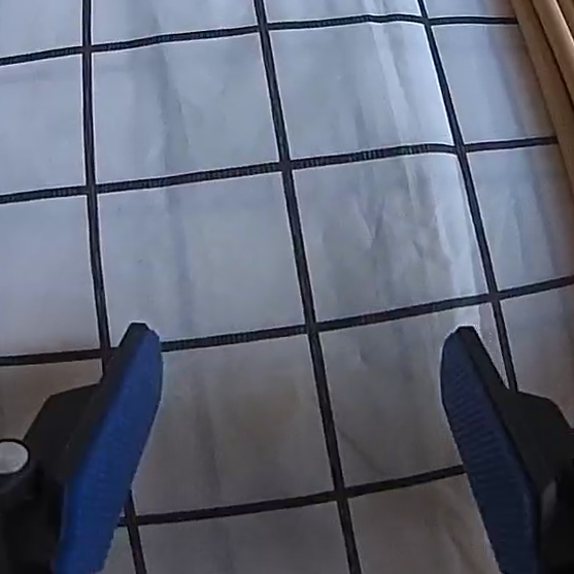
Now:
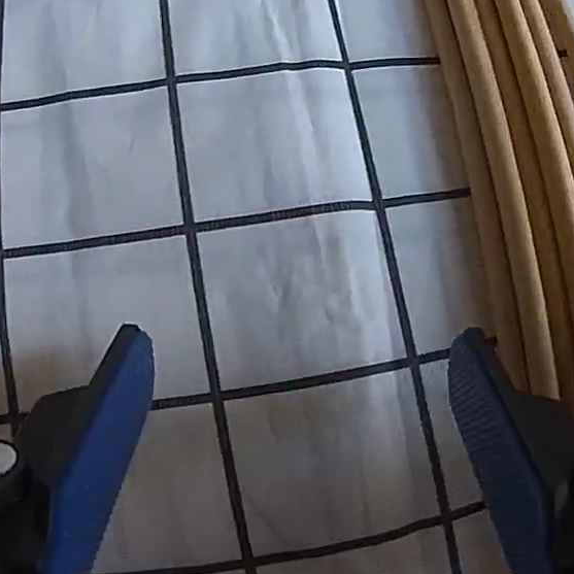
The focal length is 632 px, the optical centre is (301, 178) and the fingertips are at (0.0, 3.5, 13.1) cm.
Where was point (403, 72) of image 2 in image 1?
[479, 29]
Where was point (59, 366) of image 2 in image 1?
[153, 300]
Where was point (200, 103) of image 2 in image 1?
[291, 50]
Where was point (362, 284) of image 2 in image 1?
[448, 222]
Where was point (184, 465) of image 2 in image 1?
[278, 397]
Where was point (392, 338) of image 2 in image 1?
[475, 274]
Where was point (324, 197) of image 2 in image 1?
[412, 139]
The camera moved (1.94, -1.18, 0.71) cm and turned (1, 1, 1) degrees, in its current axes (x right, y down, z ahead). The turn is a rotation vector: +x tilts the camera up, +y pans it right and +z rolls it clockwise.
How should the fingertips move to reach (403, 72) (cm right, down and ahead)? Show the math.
In image 1: (479, 29)
Lens distortion: too large to triangulate
Estimated depth: about 17.0 cm
Right of the camera = (x - centre x) * depth / focal length = (403 - 301) * 17.0 / 632 = 2.7 cm
Down from the camera = (y - centre y) * depth / focal length = (72 - 178) * 17.0 / 632 = -2.9 cm
From the fingertips = (right, down, depth) - fingertips = (2.7, -2.9, 17.0) - (0.0, 3.5, 13.1) = (2.7, -6.4, 3.9) cm
Would closing now pinch that exact spot? no
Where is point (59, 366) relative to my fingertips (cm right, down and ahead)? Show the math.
In image 1: (153, 300)
Lens distortion: too large to triangulate
Estimated depth: about 13.1 cm
Right of the camera: about -5.5 cm
Down from the camera: about 4.2 cm
From the fingertips = (right, down, depth) - fingertips = (-5.5, 4.2, 13.1) - (0.0, 3.5, 13.1) = (-5.5, 0.7, 0.0) cm
Would closing now pinch that exact spot? no
